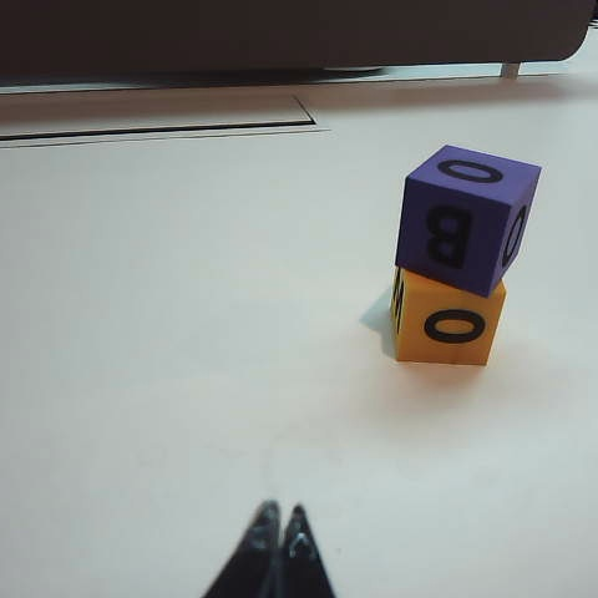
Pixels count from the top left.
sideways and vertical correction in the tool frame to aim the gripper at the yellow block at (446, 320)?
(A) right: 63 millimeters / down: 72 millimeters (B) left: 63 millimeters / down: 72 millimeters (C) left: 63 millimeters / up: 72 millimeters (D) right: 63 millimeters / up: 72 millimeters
(A)
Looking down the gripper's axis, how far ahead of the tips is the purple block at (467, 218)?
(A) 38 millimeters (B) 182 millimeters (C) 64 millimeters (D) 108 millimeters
(B)
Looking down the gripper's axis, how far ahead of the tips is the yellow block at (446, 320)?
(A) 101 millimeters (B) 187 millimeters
(B)
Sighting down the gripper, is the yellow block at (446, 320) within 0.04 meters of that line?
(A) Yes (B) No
(B)
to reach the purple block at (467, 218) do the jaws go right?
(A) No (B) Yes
(B)
